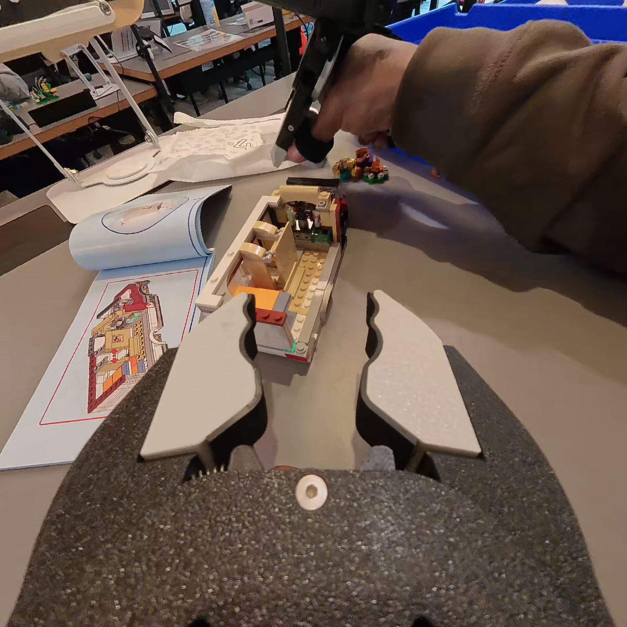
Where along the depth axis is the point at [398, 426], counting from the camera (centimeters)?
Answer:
approximately 6.5 cm
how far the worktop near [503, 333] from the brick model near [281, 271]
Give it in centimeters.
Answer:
approximately 17.3 cm
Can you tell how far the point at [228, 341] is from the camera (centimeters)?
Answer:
approximately 9.3 cm
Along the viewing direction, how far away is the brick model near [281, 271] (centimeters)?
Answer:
approximately 20.3 cm
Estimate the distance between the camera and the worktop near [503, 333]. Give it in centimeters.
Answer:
approximately 19.6 cm
